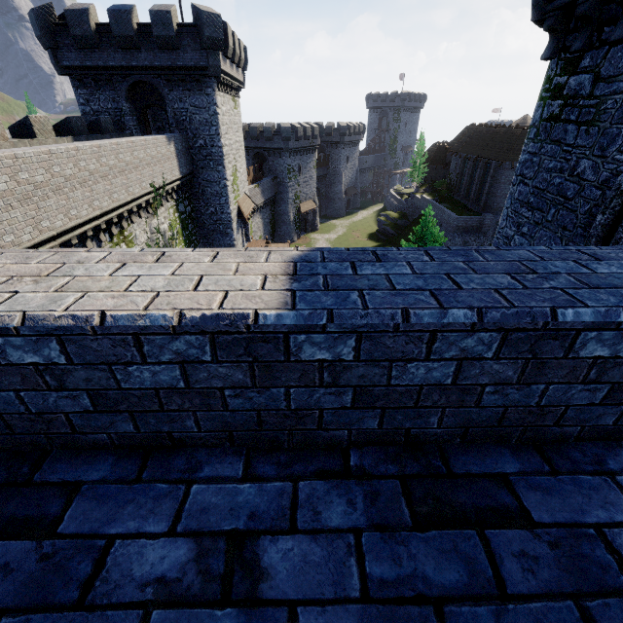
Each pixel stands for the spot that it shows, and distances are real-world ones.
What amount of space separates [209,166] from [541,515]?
27.4 metres

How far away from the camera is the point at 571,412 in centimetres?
192

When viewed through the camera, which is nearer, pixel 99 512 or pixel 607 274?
pixel 99 512

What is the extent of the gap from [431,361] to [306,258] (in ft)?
3.41

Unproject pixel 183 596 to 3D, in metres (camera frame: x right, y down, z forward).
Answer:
(-0.58, 1.29, 1.41)

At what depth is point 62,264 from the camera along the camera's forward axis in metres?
2.04

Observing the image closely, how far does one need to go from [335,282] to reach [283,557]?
4.71 feet

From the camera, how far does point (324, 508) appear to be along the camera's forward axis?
1.71m

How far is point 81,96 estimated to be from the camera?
2183cm

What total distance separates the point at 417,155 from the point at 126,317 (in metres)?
60.2

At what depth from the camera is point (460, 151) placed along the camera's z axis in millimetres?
44719

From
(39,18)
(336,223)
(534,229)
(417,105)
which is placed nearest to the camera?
(534,229)

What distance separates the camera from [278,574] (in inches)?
58.1

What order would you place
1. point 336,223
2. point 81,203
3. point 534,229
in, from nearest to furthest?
point 534,229 → point 81,203 → point 336,223

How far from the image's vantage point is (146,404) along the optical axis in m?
1.81

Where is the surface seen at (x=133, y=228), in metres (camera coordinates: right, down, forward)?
(-9.54, -4.47, 16.73)

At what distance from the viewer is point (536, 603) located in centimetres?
138

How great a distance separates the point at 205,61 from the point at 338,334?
26241 mm

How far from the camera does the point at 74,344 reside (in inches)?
62.1

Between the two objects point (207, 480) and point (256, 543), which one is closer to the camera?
point (256, 543)

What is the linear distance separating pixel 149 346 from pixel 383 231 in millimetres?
57644

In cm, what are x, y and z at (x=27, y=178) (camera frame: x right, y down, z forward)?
(-892, -418, 980)

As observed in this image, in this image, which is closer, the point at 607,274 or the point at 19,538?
the point at 19,538
